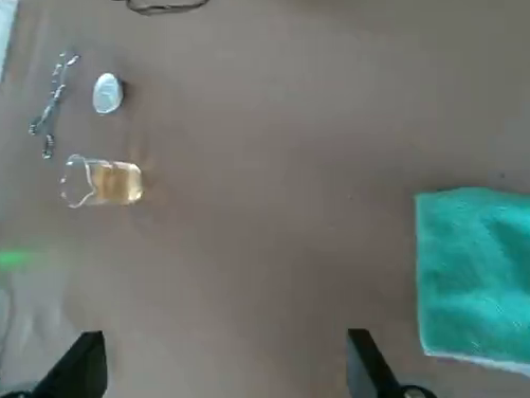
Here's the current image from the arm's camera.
* **forward gap from the gripper tips along the tool axis to the green cloth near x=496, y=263:** 17.5 cm.
